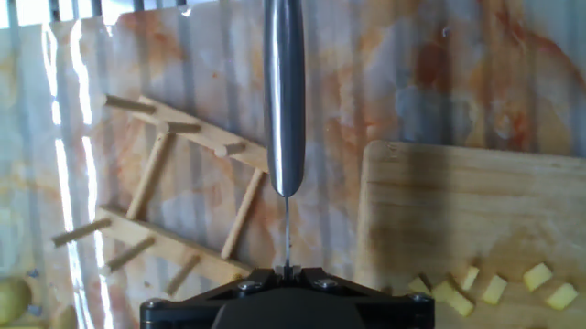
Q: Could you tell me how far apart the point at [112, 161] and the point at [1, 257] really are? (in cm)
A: about 12.6 cm
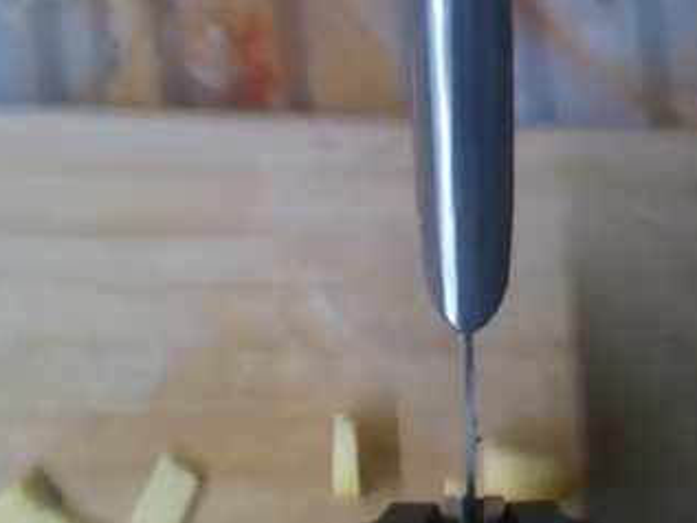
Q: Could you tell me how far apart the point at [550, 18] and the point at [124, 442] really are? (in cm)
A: about 19.6 cm
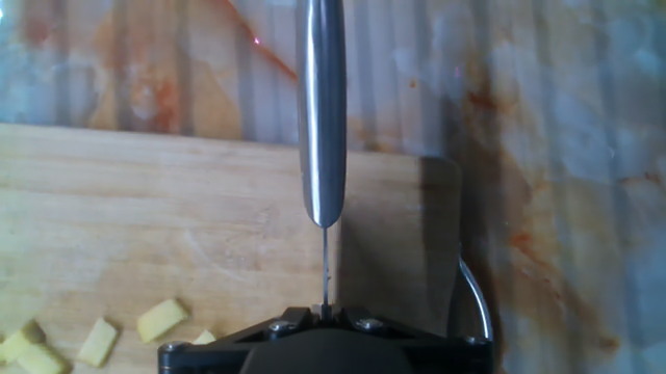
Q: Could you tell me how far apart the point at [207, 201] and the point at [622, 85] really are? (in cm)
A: about 28.1 cm
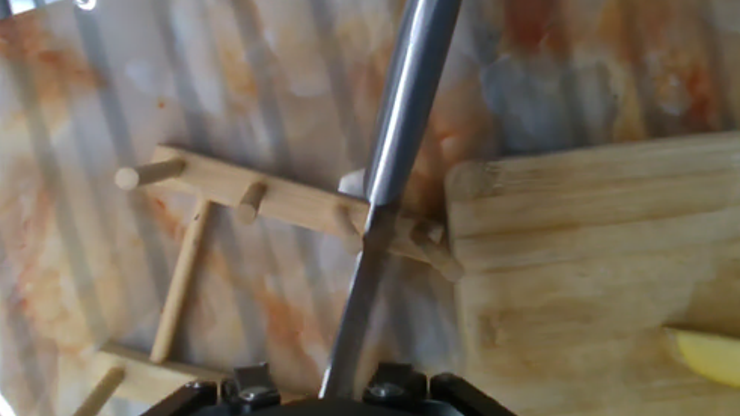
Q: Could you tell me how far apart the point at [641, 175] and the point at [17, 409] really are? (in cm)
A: about 35.5 cm
